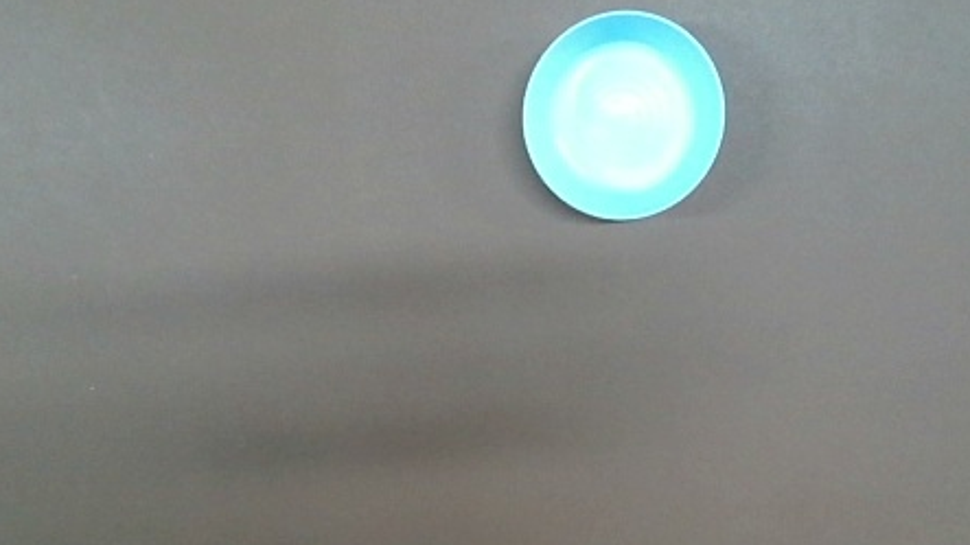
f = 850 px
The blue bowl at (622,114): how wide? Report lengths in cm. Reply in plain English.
12.5 cm wide.
